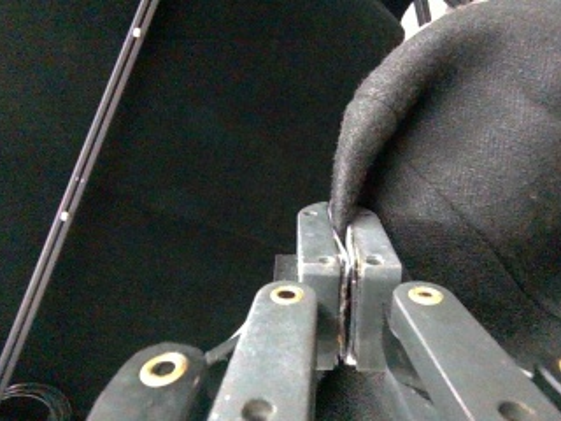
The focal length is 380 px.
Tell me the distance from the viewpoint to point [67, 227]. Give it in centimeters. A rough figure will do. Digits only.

105

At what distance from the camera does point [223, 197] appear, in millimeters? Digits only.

1231

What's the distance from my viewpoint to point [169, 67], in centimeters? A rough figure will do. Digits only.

108

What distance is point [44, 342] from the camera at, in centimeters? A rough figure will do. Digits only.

115

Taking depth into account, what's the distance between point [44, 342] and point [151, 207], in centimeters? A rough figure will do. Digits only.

50

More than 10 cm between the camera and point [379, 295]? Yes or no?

No.

